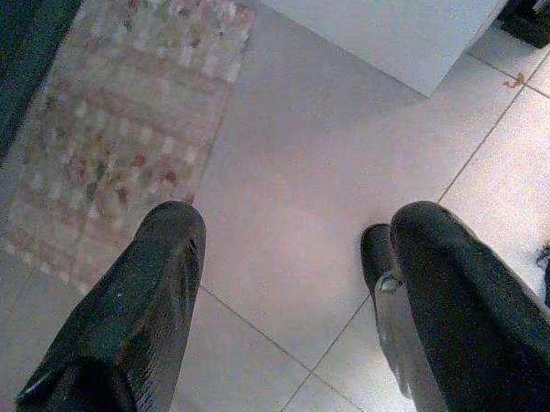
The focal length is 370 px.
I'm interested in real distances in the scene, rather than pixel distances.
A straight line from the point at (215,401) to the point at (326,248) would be 341 mm long.
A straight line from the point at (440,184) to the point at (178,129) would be 447 mm long.
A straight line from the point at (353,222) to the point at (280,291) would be 168 mm long.
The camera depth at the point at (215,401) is 664 mm.
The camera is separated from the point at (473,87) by 562 mm.
